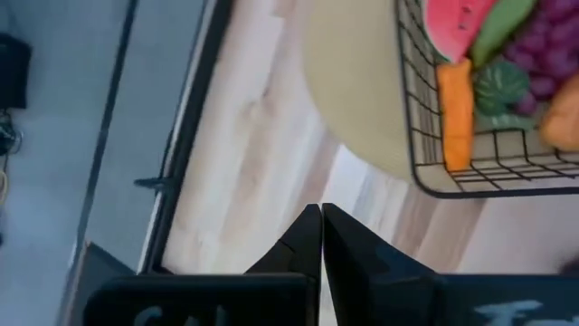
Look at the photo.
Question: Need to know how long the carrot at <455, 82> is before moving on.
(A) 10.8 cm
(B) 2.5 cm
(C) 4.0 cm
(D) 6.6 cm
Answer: (A)

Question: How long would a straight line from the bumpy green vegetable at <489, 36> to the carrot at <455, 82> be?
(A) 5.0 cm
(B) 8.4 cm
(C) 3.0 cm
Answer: (A)

